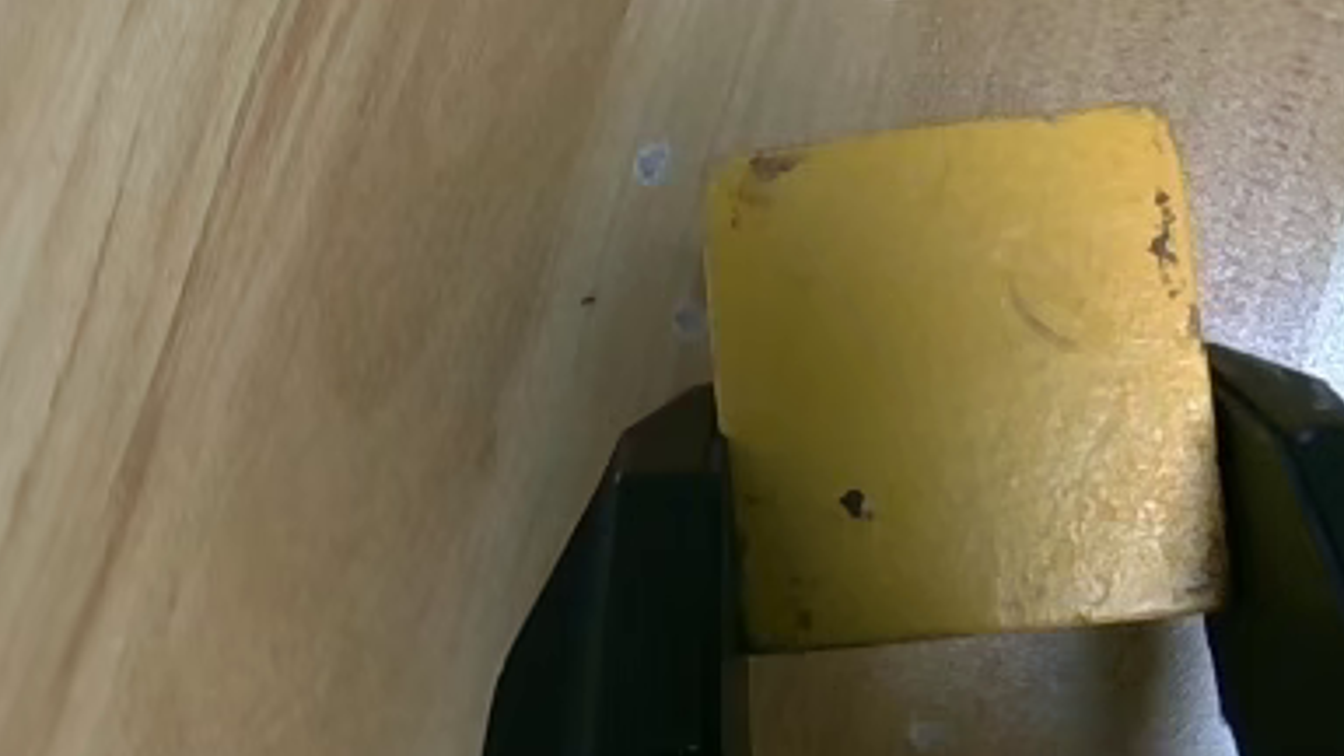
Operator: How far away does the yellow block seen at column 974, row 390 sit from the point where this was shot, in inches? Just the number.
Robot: 4.3
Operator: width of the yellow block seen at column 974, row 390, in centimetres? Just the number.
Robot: 3.8
